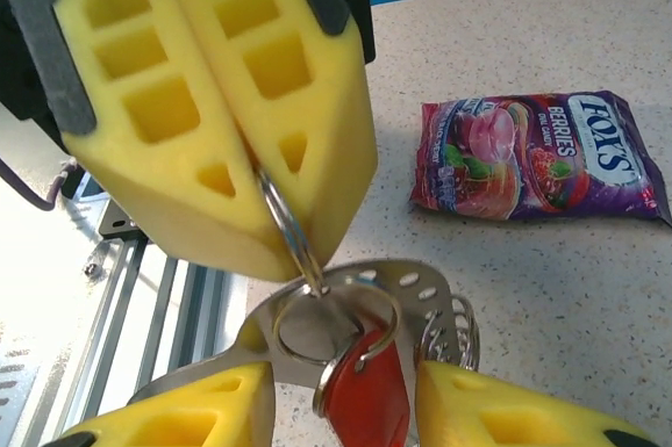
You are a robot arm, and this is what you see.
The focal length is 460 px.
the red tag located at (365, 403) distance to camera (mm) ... 99
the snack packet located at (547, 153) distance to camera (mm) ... 302
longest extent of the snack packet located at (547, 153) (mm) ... 157
